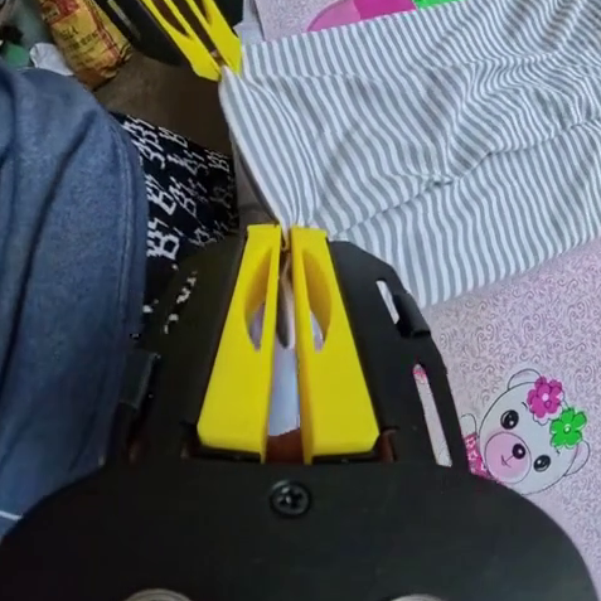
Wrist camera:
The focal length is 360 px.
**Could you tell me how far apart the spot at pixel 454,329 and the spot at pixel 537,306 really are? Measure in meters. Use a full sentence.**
Measured in 3D, the distance from the spot at pixel 454,329 to the spot at pixel 537,306 is 0.073m.

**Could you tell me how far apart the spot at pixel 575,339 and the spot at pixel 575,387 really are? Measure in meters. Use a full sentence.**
Measured in 3D, the distance from the spot at pixel 575,339 to the spot at pixel 575,387 is 0.041m.

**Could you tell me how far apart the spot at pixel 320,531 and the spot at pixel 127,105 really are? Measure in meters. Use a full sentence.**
Measured in 3D, the distance from the spot at pixel 320,531 to the spot at pixel 127,105 is 2.076m.

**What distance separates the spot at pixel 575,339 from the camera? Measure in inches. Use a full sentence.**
The camera sees the spot at pixel 575,339 at a depth of 9.8in.

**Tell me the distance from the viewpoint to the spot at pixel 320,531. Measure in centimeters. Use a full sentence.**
The range from the camera to the spot at pixel 320,531 is 4.9cm.

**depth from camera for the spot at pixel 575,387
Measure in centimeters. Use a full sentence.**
From the lens, the spot at pixel 575,387 is about 24.8cm away.

